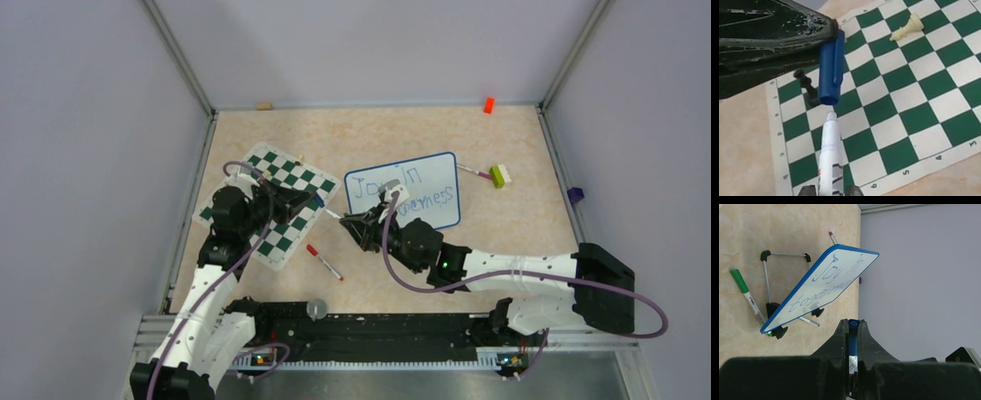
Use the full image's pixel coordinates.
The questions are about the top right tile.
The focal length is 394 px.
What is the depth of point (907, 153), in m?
0.43
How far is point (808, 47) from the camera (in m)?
0.20
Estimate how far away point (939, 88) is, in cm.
46.0
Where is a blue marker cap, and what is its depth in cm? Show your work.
Position in the image: (830, 70)
Edges: (829, 105), (832, 40)
Size in the image = sqrt((832 - 829)^2 + (105 - 40)^2) = 65 px
Actual size: about 3.4 cm
Depth = focal length * actual size / size in the image = 394 * 3.4 / 65 = 20.6 cm
